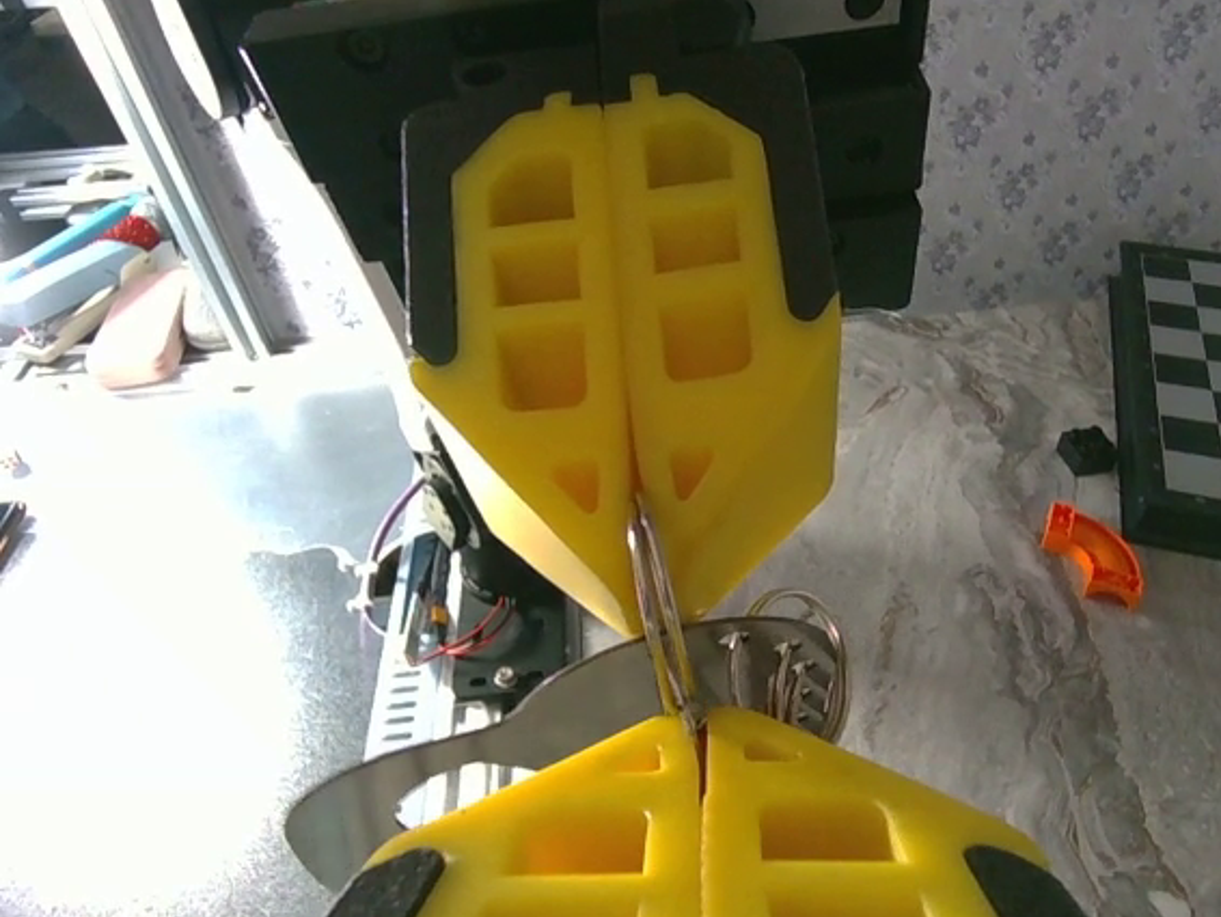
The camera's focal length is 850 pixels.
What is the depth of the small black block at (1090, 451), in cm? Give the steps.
Physical span ≈ 4.0 cm
Opposite edges: (1060, 455), (1114, 448)
Span in the image = √((1114 - 1060)² + (455 - 448)²) = 54 px
Depth = focal length × physical span / span in the image = 850 × 4.0 / 54 = 63.0 cm
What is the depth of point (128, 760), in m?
0.50
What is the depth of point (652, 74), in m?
0.11
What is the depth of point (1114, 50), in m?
0.71
